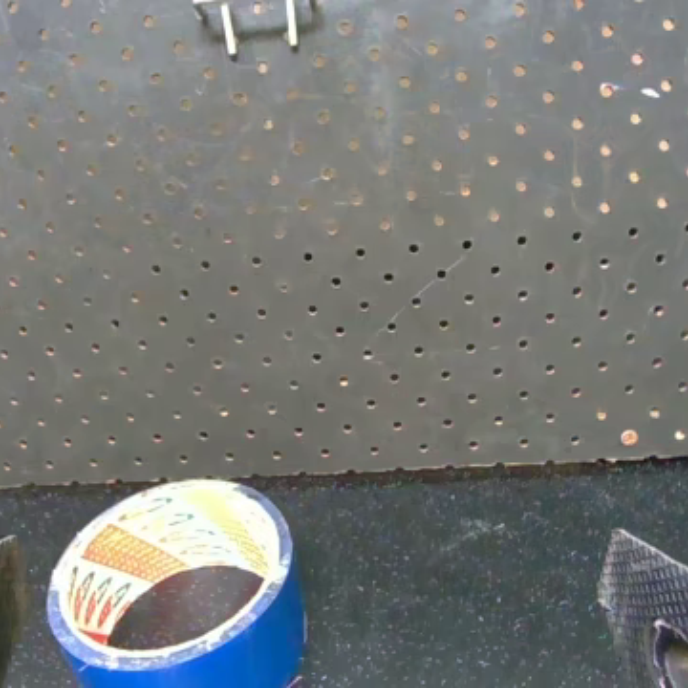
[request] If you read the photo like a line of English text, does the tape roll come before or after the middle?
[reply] before
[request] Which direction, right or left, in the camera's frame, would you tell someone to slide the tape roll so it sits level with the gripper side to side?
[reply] right
